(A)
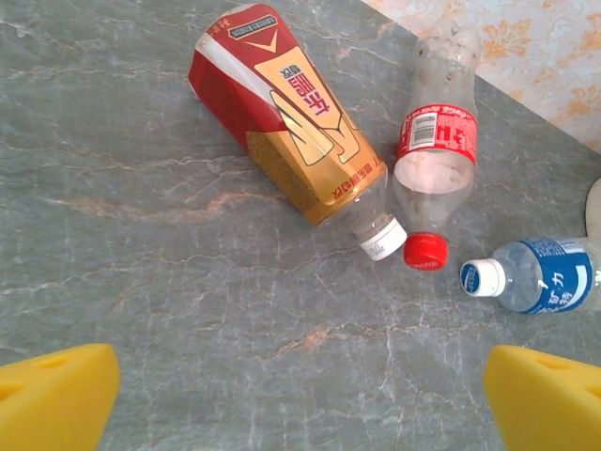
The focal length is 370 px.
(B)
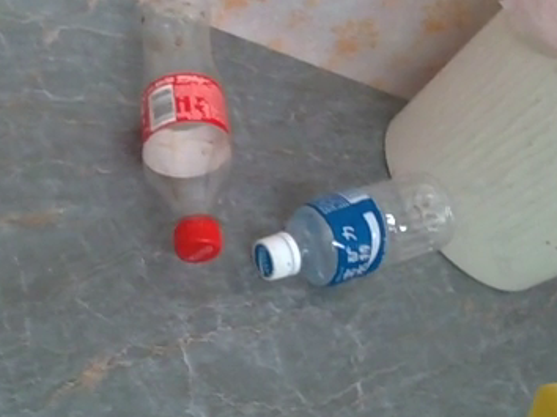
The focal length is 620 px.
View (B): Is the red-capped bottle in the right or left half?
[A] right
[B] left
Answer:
B
